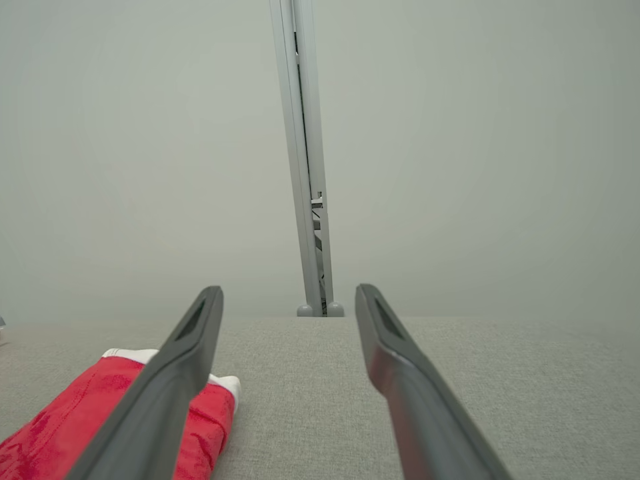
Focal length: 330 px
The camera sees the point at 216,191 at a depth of 71 centimeters.
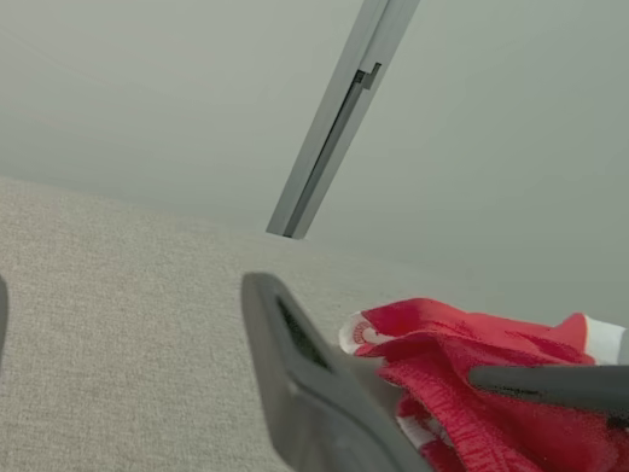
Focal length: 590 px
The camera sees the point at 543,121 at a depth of 92 centimeters.
